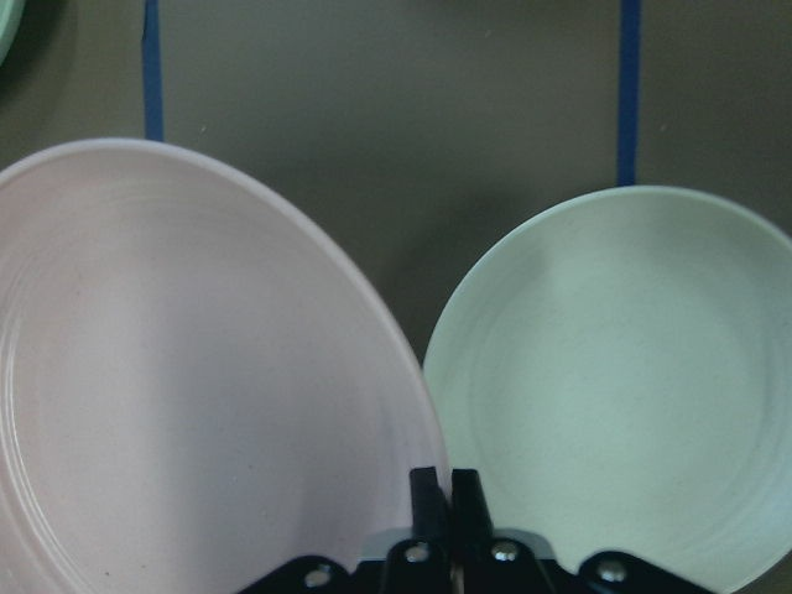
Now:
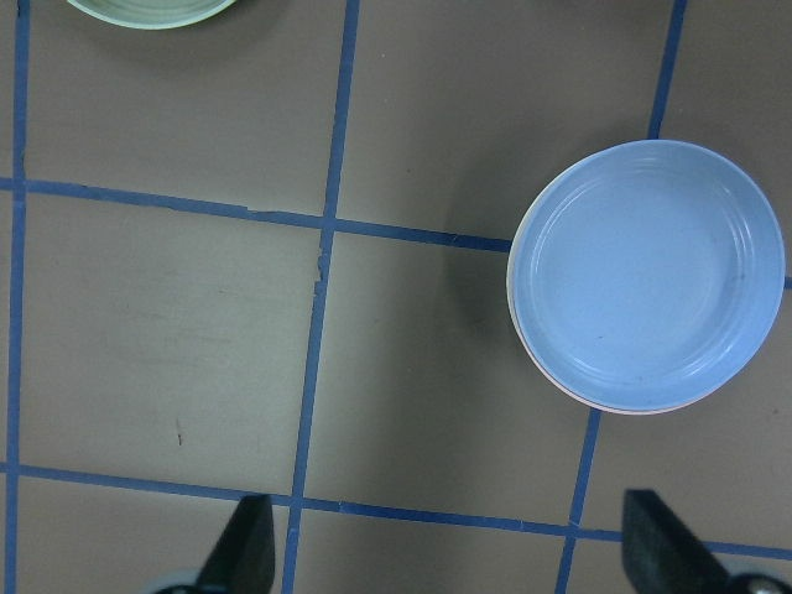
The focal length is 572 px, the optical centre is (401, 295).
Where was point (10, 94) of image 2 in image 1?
out of view
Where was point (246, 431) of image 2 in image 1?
out of view
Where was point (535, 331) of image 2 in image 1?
hidden
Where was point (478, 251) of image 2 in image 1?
hidden
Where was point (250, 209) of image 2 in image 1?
out of view
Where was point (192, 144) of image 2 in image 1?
out of view
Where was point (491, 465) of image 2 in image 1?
out of view
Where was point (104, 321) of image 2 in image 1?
out of view
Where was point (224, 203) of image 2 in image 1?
out of view
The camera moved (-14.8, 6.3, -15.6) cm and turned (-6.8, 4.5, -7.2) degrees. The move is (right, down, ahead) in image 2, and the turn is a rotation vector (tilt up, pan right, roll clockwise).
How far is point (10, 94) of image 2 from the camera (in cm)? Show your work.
Same point in image 1: out of view, so can't triangulate
Depth by eye ≈ 43.6 cm
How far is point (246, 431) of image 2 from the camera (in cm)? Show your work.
Same point in image 1: out of view, so can't triangulate
Depth by eye ≈ 48.4 cm
